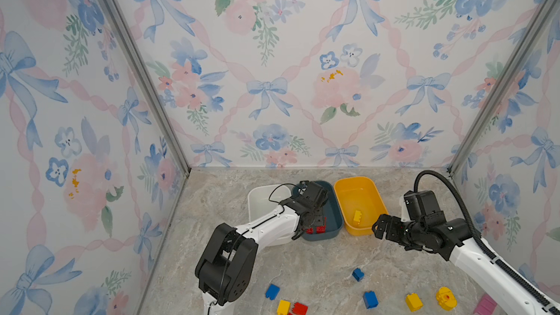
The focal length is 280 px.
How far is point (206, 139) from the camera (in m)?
1.146
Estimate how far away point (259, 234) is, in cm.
56.2
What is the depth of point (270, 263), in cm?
95.4
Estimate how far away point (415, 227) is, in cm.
66.3
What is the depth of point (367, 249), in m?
0.991
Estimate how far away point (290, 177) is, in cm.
120.5
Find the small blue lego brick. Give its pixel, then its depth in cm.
(357, 273), 89.8 cm
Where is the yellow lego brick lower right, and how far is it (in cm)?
(413, 300), 84.6 cm
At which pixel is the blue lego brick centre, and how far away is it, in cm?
(370, 299), 85.3 cm
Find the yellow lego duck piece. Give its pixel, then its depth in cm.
(443, 294), 85.3 cm
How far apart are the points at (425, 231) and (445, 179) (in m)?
0.119
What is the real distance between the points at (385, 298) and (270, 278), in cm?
37.4
